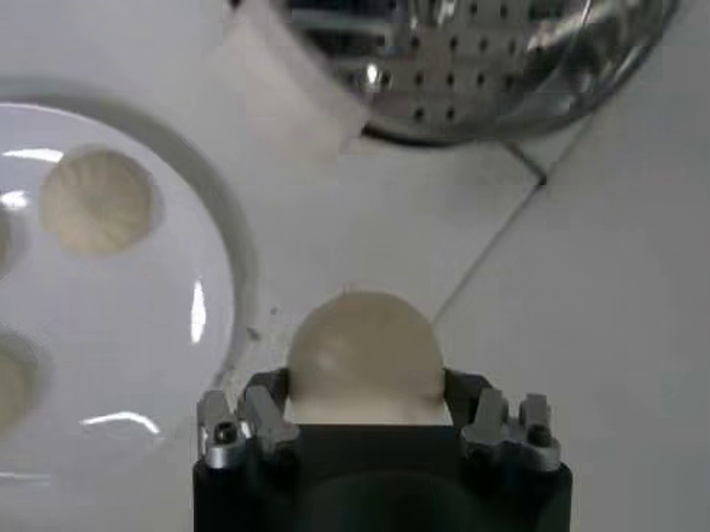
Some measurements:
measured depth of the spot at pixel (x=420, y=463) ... 148 mm
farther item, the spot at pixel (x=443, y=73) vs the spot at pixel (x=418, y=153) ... the spot at pixel (x=418, y=153)
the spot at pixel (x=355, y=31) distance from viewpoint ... 300 mm
